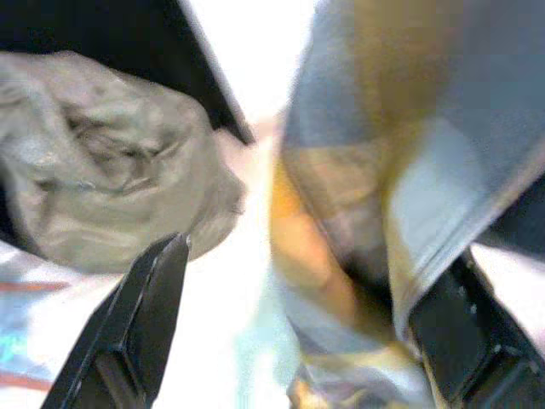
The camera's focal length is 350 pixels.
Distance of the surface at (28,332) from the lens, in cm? about 99.1 cm
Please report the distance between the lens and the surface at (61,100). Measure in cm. about 69.8 cm
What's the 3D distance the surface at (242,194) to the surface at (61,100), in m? about 0.493 m
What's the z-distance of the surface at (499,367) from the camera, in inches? about 2.6 in
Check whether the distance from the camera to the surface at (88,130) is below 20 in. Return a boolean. false
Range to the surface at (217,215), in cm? about 91.2 cm
